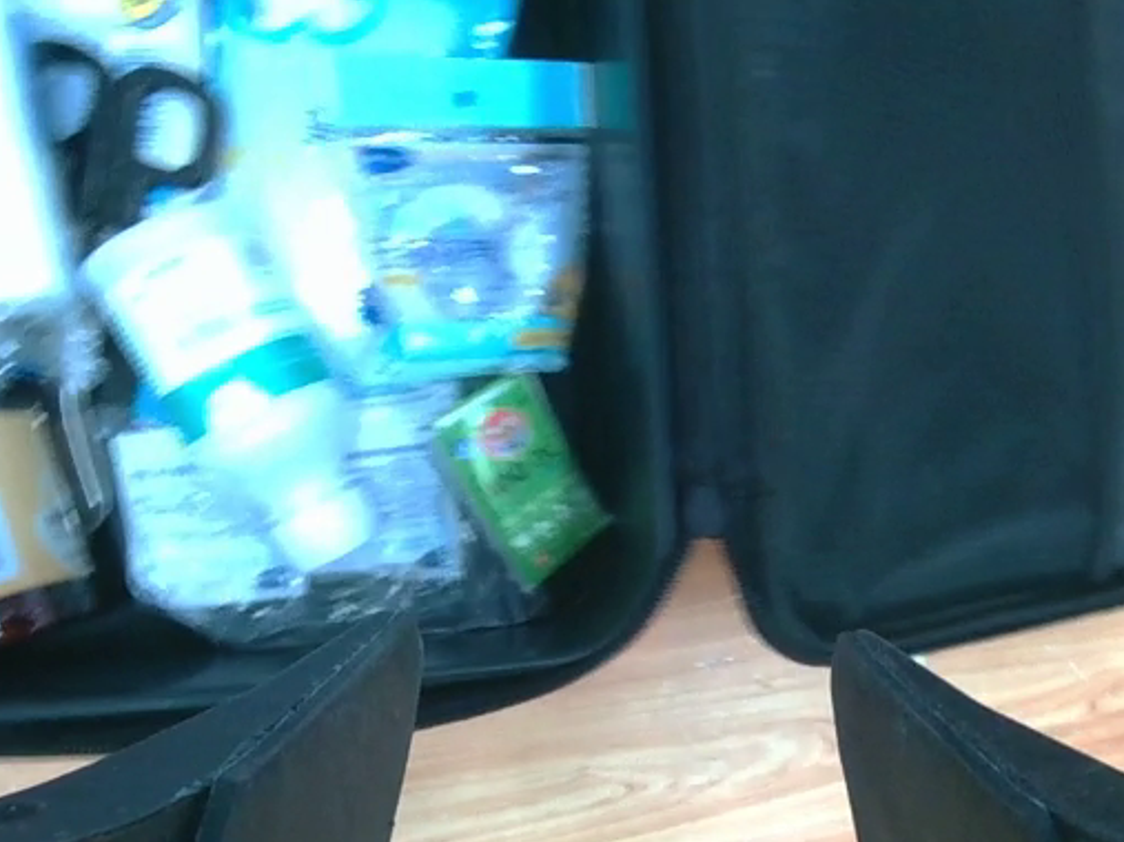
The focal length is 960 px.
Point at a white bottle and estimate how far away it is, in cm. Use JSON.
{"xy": [213, 335], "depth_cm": 24.9}
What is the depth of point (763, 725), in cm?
33.7
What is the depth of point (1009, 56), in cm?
29.6
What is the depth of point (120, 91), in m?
0.267
